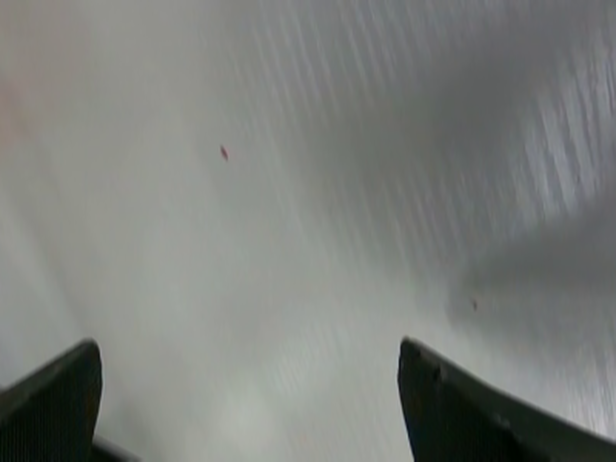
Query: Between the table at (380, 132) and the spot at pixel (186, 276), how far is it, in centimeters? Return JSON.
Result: {"result_cm": 11.3}
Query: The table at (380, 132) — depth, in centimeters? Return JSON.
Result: {"result_cm": 14.2}
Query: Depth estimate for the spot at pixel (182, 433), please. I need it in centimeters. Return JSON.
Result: {"result_cm": 31.4}
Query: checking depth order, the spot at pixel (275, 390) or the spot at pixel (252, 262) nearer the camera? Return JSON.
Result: {"result": "spot at pixel (252, 262)"}
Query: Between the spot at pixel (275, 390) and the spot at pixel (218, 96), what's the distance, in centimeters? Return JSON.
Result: {"result_cm": 11.7}
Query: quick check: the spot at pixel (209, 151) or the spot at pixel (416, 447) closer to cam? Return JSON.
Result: {"result": "spot at pixel (416, 447)"}
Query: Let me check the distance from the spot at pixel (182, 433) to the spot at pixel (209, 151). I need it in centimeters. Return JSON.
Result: {"result_cm": 19.1}
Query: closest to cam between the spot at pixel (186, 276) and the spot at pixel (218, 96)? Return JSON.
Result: {"result": "spot at pixel (218, 96)"}
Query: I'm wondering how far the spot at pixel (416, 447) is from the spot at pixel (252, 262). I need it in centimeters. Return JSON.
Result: {"result_cm": 8.7}
